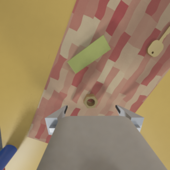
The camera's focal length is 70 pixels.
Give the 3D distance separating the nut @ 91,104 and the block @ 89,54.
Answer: around 0.097 m
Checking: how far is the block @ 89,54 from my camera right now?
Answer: around 0.120 m
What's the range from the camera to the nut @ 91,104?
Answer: around 0.156 m
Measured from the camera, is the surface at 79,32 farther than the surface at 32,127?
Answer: no
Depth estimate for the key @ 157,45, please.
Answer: around 0.129 m
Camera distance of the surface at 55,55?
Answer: around 0.135 m
